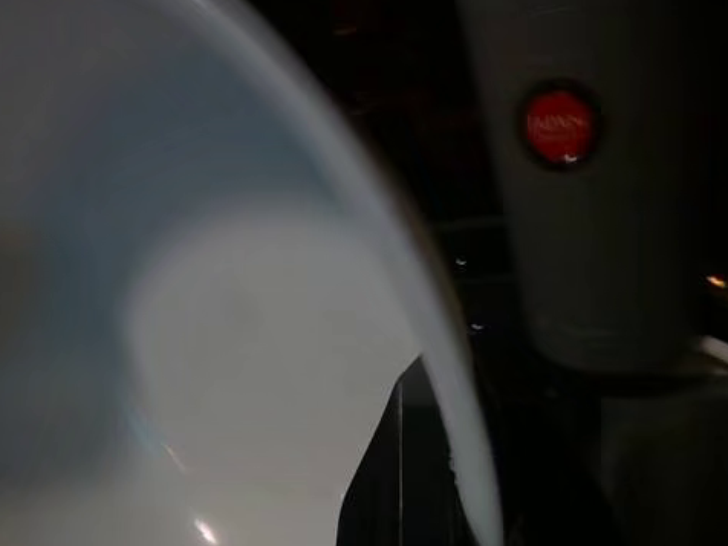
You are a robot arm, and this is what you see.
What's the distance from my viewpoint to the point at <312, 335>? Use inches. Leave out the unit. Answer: 4.4
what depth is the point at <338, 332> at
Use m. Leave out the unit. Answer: 0.107
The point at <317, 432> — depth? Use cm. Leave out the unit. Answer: 11.8
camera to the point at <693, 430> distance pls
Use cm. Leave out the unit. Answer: 36.7
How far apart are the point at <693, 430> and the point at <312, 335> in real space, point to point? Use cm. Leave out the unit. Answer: 34.2
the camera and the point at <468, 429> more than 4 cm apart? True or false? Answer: True
